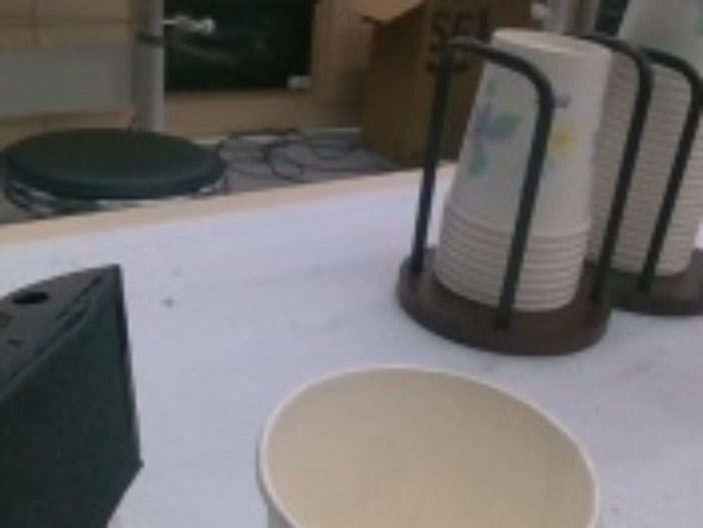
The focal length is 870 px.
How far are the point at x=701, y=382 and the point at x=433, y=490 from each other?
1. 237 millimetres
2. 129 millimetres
1
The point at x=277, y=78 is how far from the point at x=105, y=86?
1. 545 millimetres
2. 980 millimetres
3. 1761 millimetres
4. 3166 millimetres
2
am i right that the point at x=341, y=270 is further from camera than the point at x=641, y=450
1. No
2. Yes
2
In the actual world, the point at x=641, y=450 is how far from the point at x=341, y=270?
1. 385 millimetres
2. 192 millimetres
2
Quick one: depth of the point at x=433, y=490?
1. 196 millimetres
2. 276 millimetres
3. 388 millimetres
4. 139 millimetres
1
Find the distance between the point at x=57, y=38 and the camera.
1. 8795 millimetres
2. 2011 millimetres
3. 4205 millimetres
2
